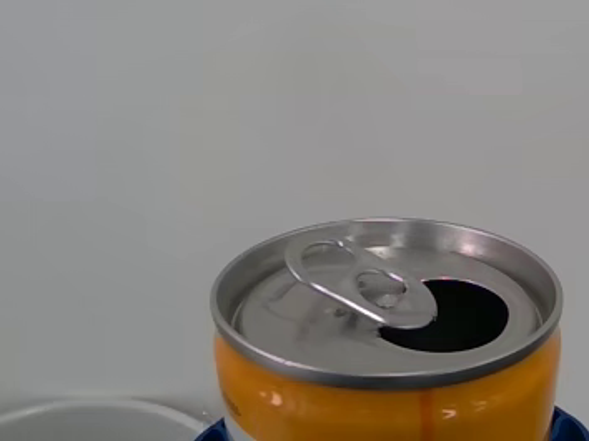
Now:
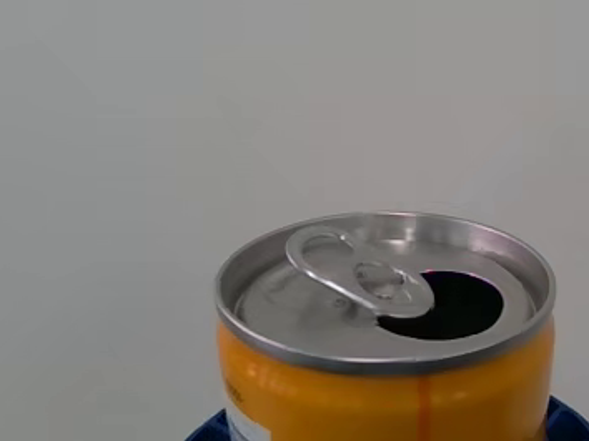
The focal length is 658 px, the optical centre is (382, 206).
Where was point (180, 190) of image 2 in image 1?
out of view
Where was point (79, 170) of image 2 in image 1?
out of view
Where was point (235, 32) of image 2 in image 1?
out of view
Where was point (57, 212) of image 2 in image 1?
out of view
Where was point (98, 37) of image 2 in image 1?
out of view
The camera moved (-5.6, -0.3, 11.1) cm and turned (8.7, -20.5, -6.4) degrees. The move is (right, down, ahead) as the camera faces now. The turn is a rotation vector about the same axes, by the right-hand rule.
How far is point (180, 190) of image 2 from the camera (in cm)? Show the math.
Match in image 1: out of view, so can't triangulate
Estimated depth ≈ 27.0 cm
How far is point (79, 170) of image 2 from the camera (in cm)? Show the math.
Match in image 1: out of view, so can't triangulate
Estimated depth ≈ 28.5 cm
